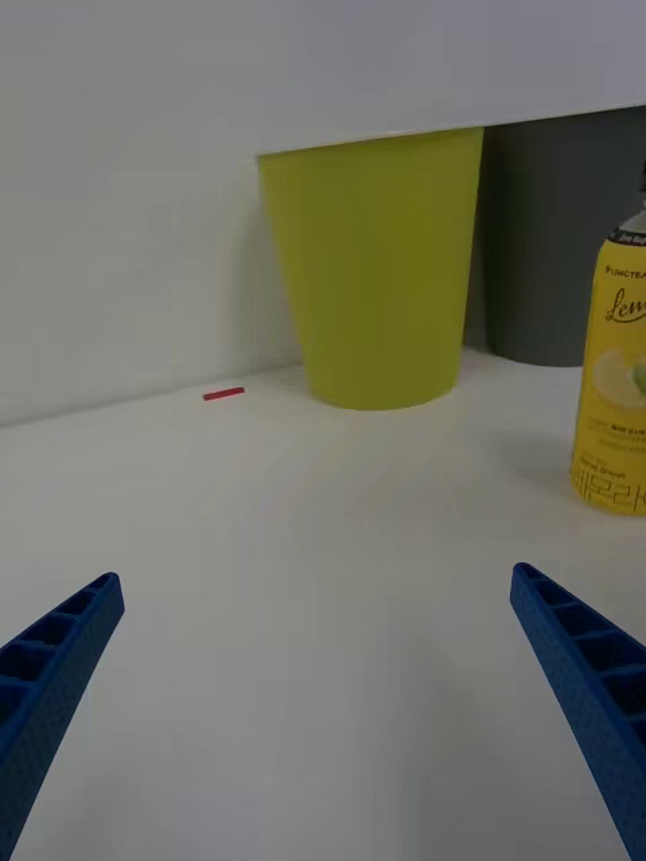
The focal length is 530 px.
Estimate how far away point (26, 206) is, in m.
0.490
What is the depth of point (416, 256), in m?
0.428
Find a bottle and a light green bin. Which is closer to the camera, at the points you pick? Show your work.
Bottle: at (615, 390), depth ~ 29.8 cm
Light green bin: at (377, 263), depth ~ 42.8 cm
Depths: 29.8 < 42.8
Closer to the camera: bottle
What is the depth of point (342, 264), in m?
0.433
